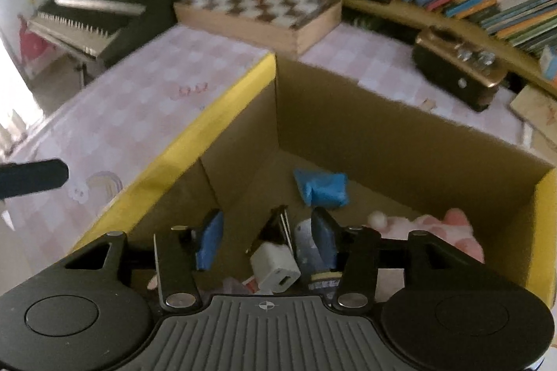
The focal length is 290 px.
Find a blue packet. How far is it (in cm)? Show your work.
Location: (322, 187)
Opposite edges: (297, 186), (347, 191)
Span in pixels = √((347 − 297)² + (191 − 186)²) = 50 px
Real span ≈ 4.3 cm
Distance = focal length × real span ÷ span in pixels = 290 × 4.3 ÷ 50 = 24.9 cm
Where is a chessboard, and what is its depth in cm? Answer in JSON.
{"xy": [259, 11], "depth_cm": 43.6}
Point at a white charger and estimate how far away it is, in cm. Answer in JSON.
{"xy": [275, 268], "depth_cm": 18.6}
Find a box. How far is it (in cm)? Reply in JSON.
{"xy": [404, 124], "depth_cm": 18.8}
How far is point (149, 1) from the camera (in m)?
0.551
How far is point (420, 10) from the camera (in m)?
0.435
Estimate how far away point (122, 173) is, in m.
0.305
